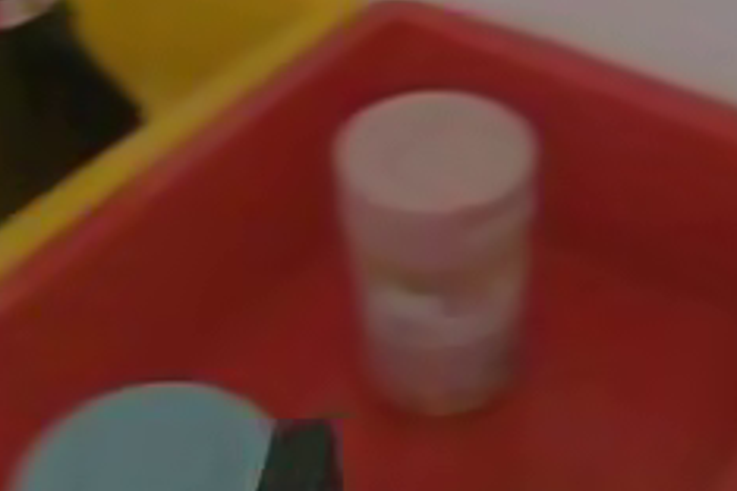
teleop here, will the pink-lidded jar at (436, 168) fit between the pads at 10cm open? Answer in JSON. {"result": true}
